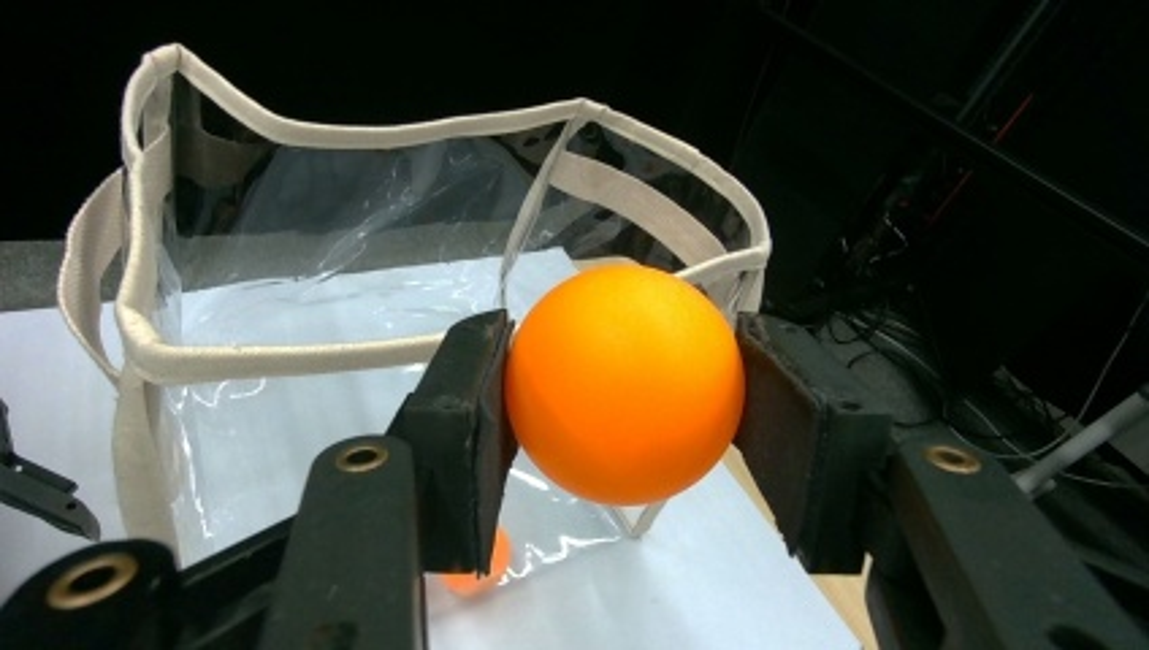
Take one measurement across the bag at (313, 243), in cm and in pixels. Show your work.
True span ≈ 26.0 cm
Edges: (86, 345), (610, 110)
Span in the image = √((610 - 86)² + (345 - 110)²) = 574 px
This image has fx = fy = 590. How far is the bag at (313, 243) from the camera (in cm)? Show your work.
Depth = focal length × true span / span in the image = 590 × 26.0 / 574 = 26.7 cm
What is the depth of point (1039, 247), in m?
1.332
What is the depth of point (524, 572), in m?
0.340
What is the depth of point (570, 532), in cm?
36.5
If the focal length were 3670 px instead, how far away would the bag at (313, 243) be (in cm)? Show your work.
Depth = focal length × true span / span in the image = 3670 × 26.0 / 574 = 166.2 cm
